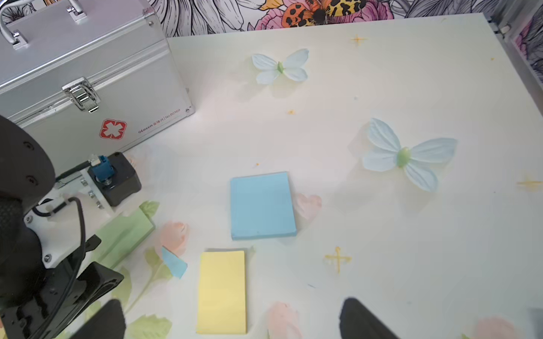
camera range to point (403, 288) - 28.7 cm
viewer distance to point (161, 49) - 31.5 cm
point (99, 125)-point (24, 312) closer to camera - Point (24, 312)
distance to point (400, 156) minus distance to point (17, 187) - 25.4 cm
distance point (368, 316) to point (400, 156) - 31.5 cm
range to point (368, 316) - 8.8 cm
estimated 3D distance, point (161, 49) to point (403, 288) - 38.6 cm
